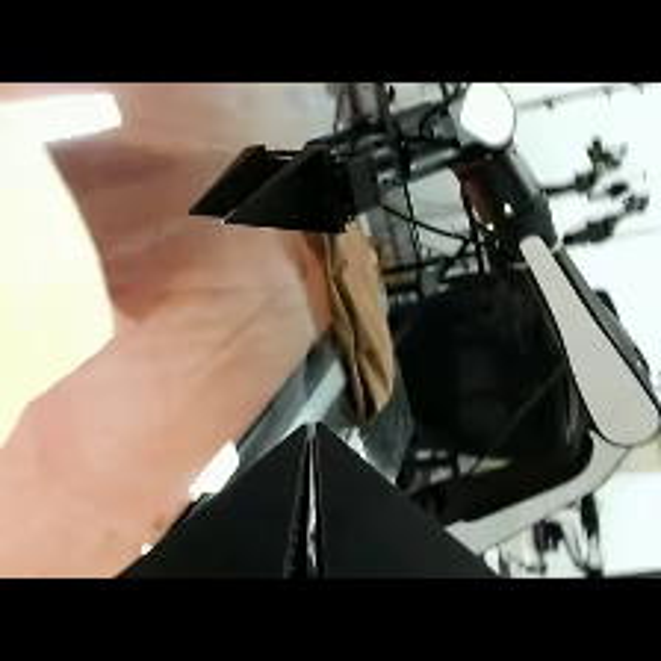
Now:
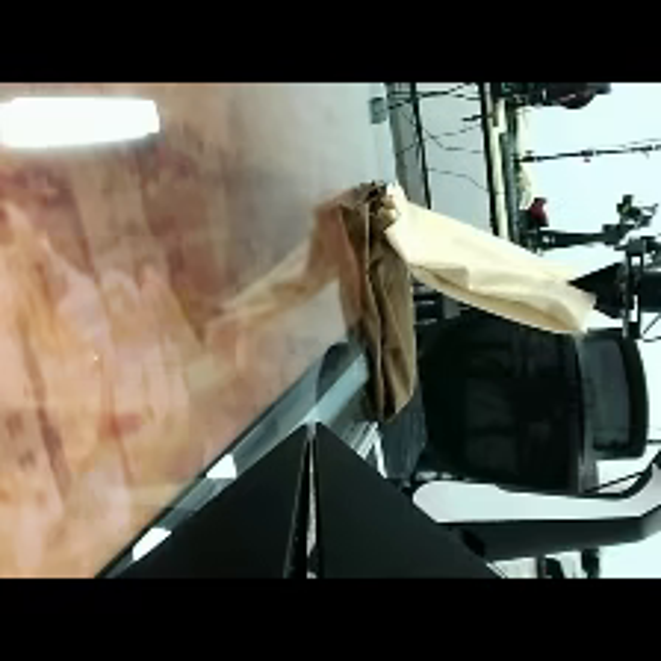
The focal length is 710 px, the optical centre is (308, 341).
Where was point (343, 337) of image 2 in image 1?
[315, 349]
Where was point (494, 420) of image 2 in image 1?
[481, 392]
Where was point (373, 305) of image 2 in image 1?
[342, 311]
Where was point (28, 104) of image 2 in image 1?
out of view
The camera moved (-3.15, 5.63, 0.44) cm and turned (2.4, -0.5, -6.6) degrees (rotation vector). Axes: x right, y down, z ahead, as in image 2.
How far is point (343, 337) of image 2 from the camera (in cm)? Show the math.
In image 1: (315, 349)
Lens distortion: small
Without the rotation = (315, 349) rotated by (-2.4, 0.5, 6.6) degrees = (319, 380)
Parallax in y = 380 - 337 = 43 px
Pixels from centre = 380 - 341 = 39 px
Depth = (focal length * move down - pixels from centre * move ahead) / parallax = (710 * 5.63 - 39 * 0.44) / 43 = (3997.3 - 17.16) / 43 = 3980.14 / 43 = 92.6 cm
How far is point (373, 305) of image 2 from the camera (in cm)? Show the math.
In image 1: (342, 311)
Lens distortion: small
Without the rotation = (342, 311) rotated by (-2.4, 0.5, 6.6) degrees = (350, 345)
Parallax in y = 345 - 305 = 40 px
Pixels from centre = 345 - 341 = 4 px
Depth = (focal length * move down - pixels from centre * move ahead) / parallax = (710 * 5.63 - 4 * 0.44) / 40 = (3997.3 - 1.76) / 40 = 3995.54 / 40 = 99.9 cm
